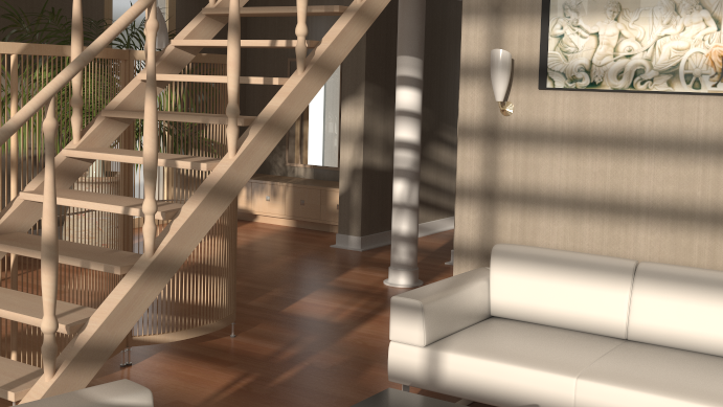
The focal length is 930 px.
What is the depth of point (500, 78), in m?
4.864
